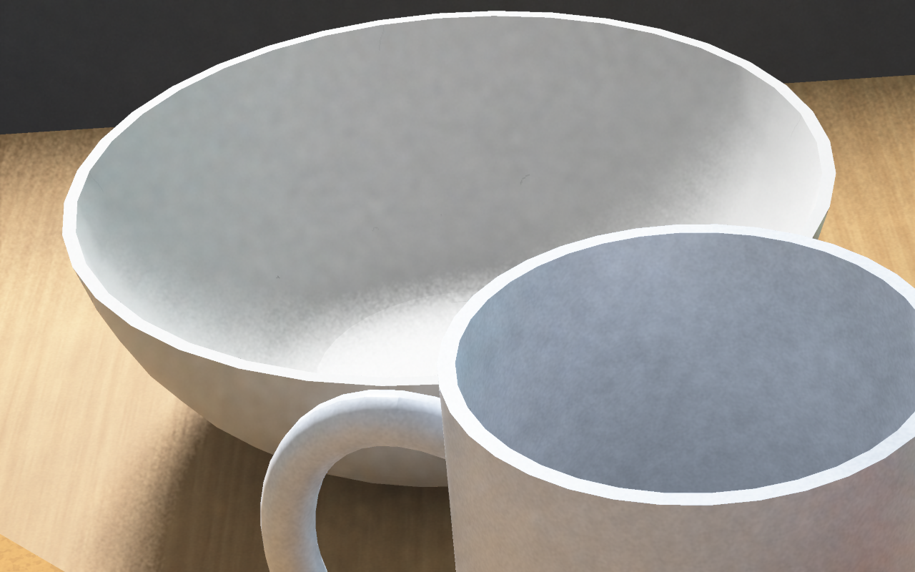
- What's the camera's distance to pixel x=144, y=93?
- about 79.6 centimetres
- Pixel x=692, y=305 is how far from the camera?
- about 41.4 centimetres
- Give me the range from the camera to the bowl at x=408, y=197.
- about 58.8 centimetres
- Distance of pixel x=716, y=110 from the lens?
- about 55.9 centimetres
- What's the front-to-back distance from pixel x=359, y=402 to pixel x=796, y=225, relative to the camera?
- about 12.5 centimetres
- For pixel x=879, y=29 and pixel x=853, y=338, whose distance to the camera is larger?
- pixel x=879, y=29
